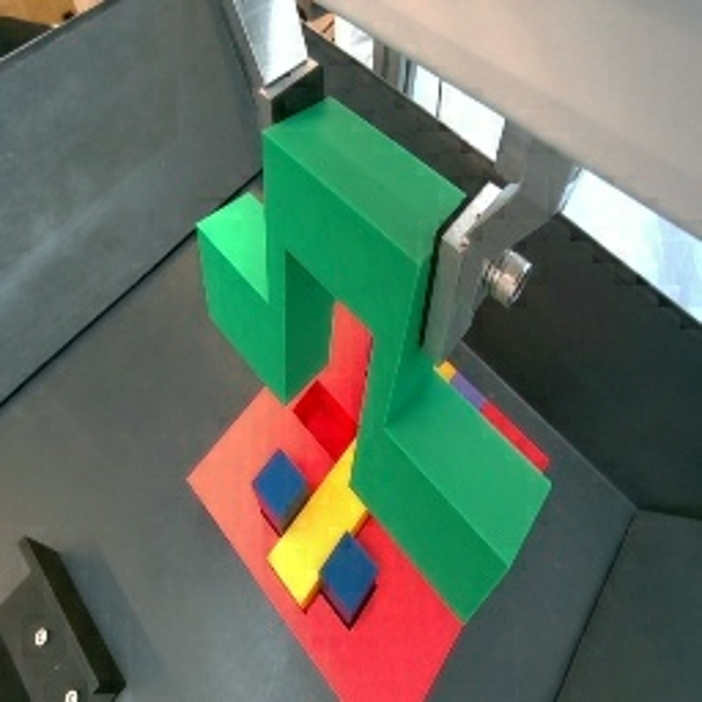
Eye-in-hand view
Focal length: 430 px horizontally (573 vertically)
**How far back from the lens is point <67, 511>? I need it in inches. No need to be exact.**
16 in.

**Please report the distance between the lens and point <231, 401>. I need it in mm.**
460 mm.

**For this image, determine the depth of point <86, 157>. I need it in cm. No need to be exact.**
48 cm.

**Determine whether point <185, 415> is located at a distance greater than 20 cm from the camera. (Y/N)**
Y.

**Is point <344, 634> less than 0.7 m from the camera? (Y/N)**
Y.

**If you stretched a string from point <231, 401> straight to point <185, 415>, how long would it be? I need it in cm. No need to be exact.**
5 cm.

